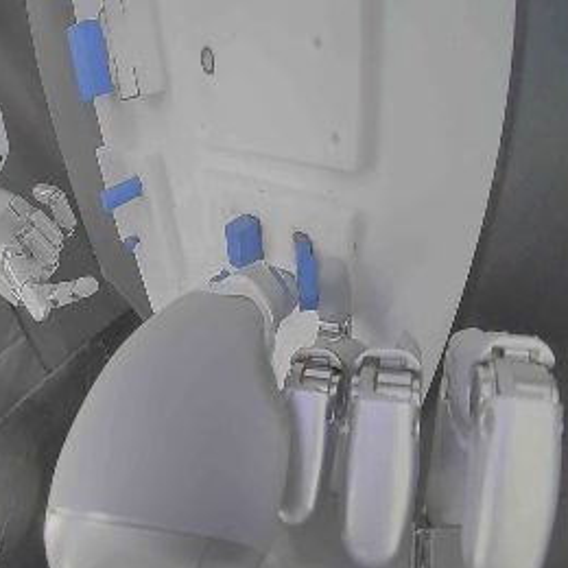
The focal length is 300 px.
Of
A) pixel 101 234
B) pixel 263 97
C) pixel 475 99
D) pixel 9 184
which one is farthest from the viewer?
pixel 9 184

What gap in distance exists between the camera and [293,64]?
0.374 ft

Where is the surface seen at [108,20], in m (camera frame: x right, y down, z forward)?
(-0.131, -0.168, 0.173)

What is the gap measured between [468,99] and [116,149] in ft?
1.01

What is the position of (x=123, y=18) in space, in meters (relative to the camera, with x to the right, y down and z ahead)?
(-0.107, -0.151, 0.158)

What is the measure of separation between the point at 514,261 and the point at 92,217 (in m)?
0.62

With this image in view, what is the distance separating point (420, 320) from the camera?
0.13 meters

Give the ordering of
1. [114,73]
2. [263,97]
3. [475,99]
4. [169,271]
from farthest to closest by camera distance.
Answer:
[169,271]
[114,73]
[263,97]
[475,99]

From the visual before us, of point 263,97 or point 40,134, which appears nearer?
point 263,97

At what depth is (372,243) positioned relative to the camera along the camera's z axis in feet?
0.44

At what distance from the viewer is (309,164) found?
14.0 cm

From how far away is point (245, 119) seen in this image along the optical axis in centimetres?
14.4

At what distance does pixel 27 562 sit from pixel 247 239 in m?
1.08

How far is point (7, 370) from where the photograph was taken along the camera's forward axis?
83.9 centimetres

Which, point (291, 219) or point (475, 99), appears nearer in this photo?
point (475, 99)

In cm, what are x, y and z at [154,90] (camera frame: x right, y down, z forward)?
(-9.0, -11.2, 18.3)

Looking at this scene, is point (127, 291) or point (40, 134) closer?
point (127, 291)

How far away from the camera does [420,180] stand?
0.353ft

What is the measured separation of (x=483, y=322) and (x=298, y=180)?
0.335 ft

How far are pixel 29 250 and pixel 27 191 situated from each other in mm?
957

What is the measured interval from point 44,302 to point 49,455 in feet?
3.05

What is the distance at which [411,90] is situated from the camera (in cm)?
9.6

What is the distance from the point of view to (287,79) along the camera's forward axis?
11.9cm
